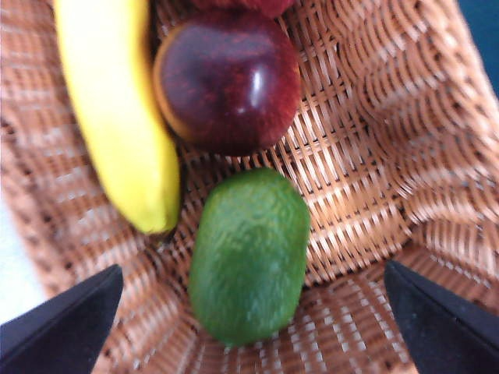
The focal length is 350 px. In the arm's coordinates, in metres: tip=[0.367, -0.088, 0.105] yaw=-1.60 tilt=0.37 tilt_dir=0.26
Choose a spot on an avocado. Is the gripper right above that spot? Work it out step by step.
Avocado: pixel (249, 258)
Where the gripper would land: (262, 261)
Offset right in the image ≈ -0.005 m
Offset up in the image ≈ 0.002 m
Image right, in the arm's axes = (cos(yaw), sin(yaw)) = (cos(-1.60), sin(-1.60)) = (-0.029, -1.000)
Image up, in the arm's axes = (-sin(yaw), cos(yaw)) = (1.000, -0.029)
Move = offset right · image right + offset up · image up = -0.005 · (-0.029, -1.000) + 0.002 · (1.000, -0.029) = (0.002, 0.005) m
Target = tip + move = (0.367, -0.088) + (0.002, 0.005) = (0.369, -0.083) m
Length of the move = √(0.002² + 0.005²) = 0.005 m
Lined up (within 0.02 m)? 0.005 < 0.02, so yes
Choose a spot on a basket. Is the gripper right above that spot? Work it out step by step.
Basket: pixel (366, 156)
Where the gripper would land: (262, 261)
Offset right in the image ≈ 0.050 m
Offset up in the image ≈ 0.045 m
Image right, in the arm's axes = (cos(yaw), sin(yaw)) = (cos(-1.60), sin(-1.60)) = (-0.029, -1.000)
Image up, in the arm's axes = (-sin(yaw), cos(yaw)) = (1.000, -0.029)
Move = offset right · image right + offset up · image up = 0.050 · (-0.029, -1.000) + 0.045 · (1.000, -0.029) = (0.044, -0.051) m
Target = tip + move = (0.367, -0.088) + (0.044, -0.051) = (0.411, -0.139) m
Length of the move = √(0.044² + (-0.051)²) = 0.067 m
Lined up (within 0.02 m)? 0.067 ≥ 0.02, so no
